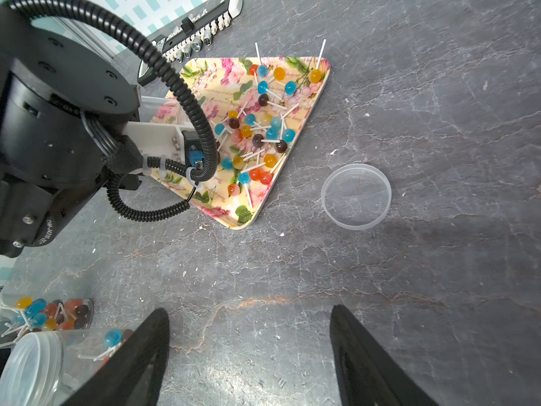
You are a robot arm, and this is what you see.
Estimate the extra distance from the camera to the floral tray at column 243, row 215 compared with the spot at column 313, row 382.
A: 2.9 inches
B: 4.9 inches
A: 2.9 inches
Estimate the extra distance from the camera to the spot at column 184, row 260 compared with the spot at column 448, row 277.
A: 6.9 inches
B: 4.0 inches
C: 20.1 inches
D: 11.8 inches
B: 4.0 inches
Estimate the extra distance from the camera to the spot at column 192, row 37 compared with the spot at column 34, row 191.
A: 12.6 inches
B: 20.6 inches
A: 12.6 inches
Based on this photo, what's the distance between the spot at column 448, row 277 and the spot at column 487, row 111?
A: 5.1 inches
B: 3.2 inches
C: 8.1 inches
A: 5.1 inches
What's the camera's distance to the spot at column 487, row 111?
A: 14.7 inches
B: 7.9 inches
B: 7.9 inches
Give me the range from the camera to the spot at column 279, row 333.
A: 37.9 inches
B: 17.5 inches
C: 8.1 inches
D: 3.7 inches
C: 8.1 inches
